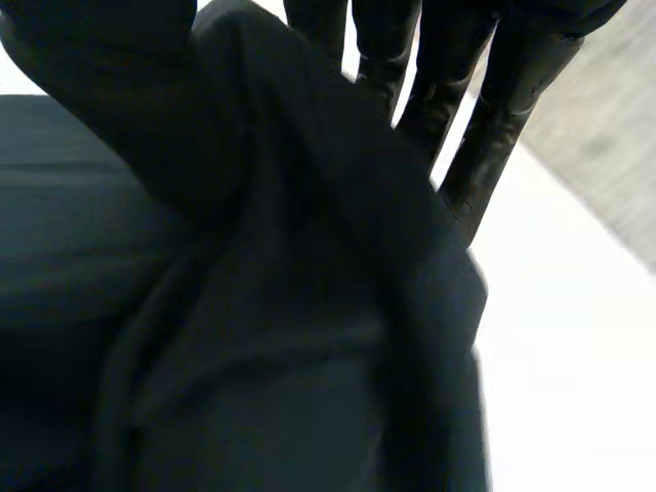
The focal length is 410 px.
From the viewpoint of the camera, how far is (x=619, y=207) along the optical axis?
557 mm

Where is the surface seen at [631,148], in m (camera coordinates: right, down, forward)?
(0.408, -0.126, 0.531)

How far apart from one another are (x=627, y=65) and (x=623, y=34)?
0.038 metres

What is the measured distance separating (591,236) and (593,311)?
0.124 metres

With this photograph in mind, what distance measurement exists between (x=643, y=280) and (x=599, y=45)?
1.036 feet

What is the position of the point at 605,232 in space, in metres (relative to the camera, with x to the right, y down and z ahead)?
(0.396, -0.015, 0.564)

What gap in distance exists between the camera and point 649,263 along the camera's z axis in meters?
0.550

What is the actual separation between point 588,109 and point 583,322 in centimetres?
29.9

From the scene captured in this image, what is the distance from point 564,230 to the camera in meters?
0.528

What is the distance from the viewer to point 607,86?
1.743ft

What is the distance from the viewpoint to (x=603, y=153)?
0.554 metres

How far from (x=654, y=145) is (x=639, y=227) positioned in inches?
4.30

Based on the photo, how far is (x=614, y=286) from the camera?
50.3 cm

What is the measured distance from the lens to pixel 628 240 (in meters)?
0.558

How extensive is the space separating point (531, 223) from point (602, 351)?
165 mm

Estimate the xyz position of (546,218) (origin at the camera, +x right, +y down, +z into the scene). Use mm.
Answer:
(293, -31, 529)

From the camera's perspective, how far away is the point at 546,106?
58.4 centimetres

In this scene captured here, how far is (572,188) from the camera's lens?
0.587m
